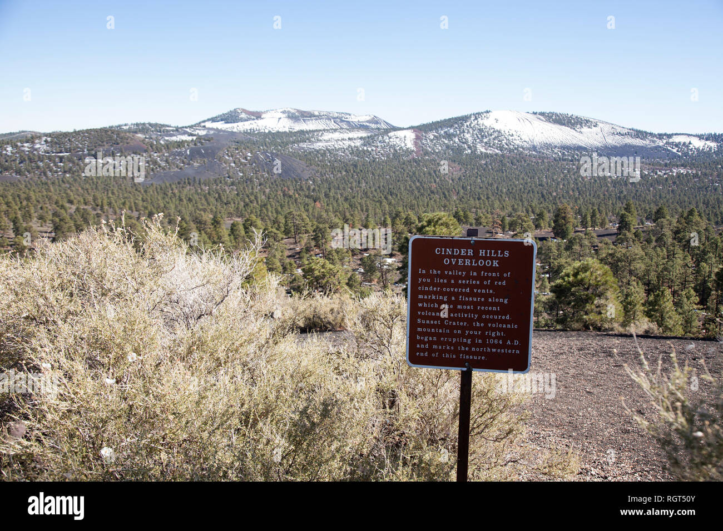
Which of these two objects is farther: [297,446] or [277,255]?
[277,255]

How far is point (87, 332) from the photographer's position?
174 inches

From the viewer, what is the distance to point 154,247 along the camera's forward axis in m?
6.64

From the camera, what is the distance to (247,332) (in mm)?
5793

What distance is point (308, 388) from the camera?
200 inches

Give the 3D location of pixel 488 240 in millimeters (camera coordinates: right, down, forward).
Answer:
(894, -175, 2838)

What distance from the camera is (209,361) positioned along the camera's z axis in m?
4.96

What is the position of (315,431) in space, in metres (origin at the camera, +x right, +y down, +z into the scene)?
(-0.45, 1.62, 3.92)

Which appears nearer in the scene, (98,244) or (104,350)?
(104,350)

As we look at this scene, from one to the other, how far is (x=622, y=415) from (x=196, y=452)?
6.73m

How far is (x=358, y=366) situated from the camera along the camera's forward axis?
5609 mm

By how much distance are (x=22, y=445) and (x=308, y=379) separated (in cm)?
279

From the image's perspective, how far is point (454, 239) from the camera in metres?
2.97

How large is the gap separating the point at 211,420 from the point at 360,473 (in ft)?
5.17

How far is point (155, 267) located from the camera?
641cm

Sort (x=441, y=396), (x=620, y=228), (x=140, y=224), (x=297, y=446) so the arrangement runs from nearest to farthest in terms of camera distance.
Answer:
1. (x=297, y=446)
2. (x=441, y=396)
3. (x=140, y=224)
4. (x=620, y=228)

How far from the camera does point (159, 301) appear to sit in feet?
18.5

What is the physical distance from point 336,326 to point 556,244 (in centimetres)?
4437

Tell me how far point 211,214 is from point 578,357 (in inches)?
2893

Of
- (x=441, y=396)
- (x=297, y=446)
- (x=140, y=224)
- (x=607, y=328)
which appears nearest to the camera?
(x=297, y=446)

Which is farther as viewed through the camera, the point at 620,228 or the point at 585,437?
the point at 620,228

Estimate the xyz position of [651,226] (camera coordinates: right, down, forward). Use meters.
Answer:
(41.62, -5.63, 57.66)

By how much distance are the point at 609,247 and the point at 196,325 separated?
53.1 m
